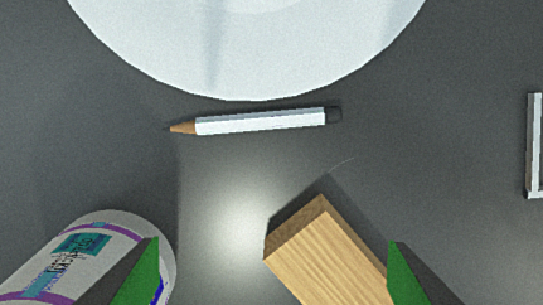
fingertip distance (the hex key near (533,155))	155 millimetres
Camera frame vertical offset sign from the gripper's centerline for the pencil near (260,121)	Up
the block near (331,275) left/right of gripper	Right
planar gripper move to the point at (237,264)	20 millimetres to the left, 53 millimetres down
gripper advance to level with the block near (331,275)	76 millimetres
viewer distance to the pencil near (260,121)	203 millimetres
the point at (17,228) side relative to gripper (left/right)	Left
